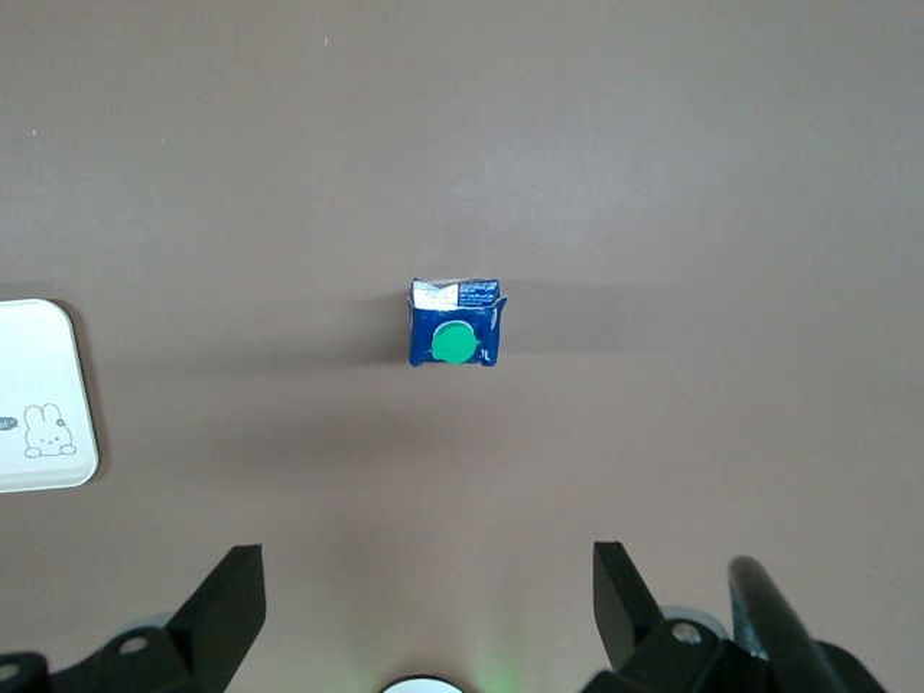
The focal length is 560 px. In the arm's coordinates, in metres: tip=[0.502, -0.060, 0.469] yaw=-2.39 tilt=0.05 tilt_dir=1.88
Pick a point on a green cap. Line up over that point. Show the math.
Green cap: at (454, 345)
Where the gripper would land: (459, 335)
Offset right in the image ≈ 0.000 m
Offset up in the image ≈ 0.021 m
Image right, in the arm's axes = (cos(yaw), sin(yaw)) = (cos(-2.39), sin(-2.39)) = (-0.731, -0.683)
Image up, in the arm's axes = (-sin(yaw), cos(yaw)) = (0.683, -0.731)
Move = offset right * image right + offset up * image up = 0.000 * (-0.731, -0.683) + 0.021 * (0.683, -0.731) = (0.014, -0.015) m
New position = tip + move = (0.502, -0.060) + (0.014, -0.015) = (0.516, -0.075) m
Distance to move = sqrt(0.014^2 + (-0.015)^2) = 0.021 m
Lined up already (within 0.02 m)? 0.021 >= 0.02, so no
